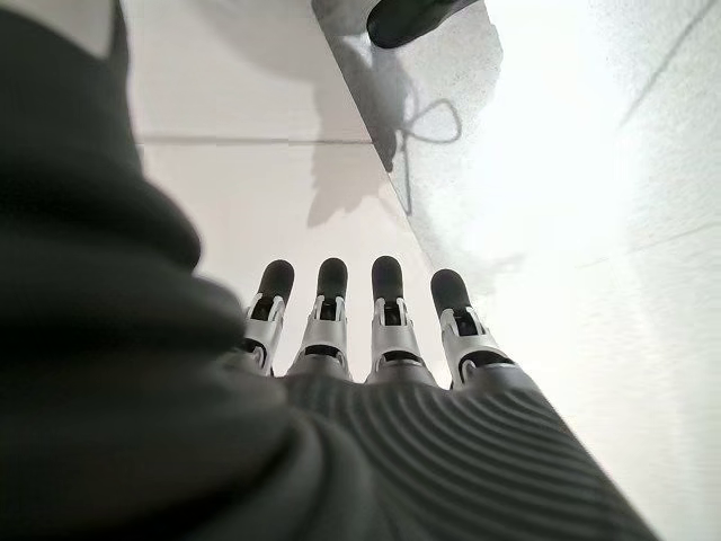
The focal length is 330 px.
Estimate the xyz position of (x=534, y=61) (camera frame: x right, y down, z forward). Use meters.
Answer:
(0.251, -0.261, 0.414)

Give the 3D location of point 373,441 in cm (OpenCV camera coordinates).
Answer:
(0.8, 3.0, 6.1)

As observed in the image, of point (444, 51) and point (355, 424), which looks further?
point (444, 51)

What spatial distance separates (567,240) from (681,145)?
15.9 cm

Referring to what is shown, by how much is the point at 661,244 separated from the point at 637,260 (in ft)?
0.109

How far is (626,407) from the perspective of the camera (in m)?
0.499

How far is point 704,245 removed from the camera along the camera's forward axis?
16.47 inches

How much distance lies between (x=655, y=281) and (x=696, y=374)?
0.497ft

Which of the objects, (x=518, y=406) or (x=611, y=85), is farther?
(x=611, y=85)

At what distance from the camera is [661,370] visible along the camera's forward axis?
0.470 metres

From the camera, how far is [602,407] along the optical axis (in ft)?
1.670

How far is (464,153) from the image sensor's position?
0.470 meters

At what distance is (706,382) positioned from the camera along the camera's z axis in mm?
456

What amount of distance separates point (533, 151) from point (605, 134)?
79 millimetres

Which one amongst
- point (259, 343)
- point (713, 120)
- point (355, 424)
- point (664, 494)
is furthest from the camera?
point (664, 494)

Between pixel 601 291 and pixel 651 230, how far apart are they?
0.316 ft

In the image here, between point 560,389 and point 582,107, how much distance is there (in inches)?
15.71

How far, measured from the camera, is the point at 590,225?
450mm

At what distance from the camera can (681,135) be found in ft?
1.284

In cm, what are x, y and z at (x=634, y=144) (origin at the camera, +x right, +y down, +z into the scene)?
(37.0, -15.7, 40.8)

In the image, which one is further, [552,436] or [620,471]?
[620,471]

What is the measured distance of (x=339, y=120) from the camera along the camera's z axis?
40.9 cm

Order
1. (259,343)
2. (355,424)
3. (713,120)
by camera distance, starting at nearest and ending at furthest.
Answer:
(355,424) < (259,343) < (713,120)
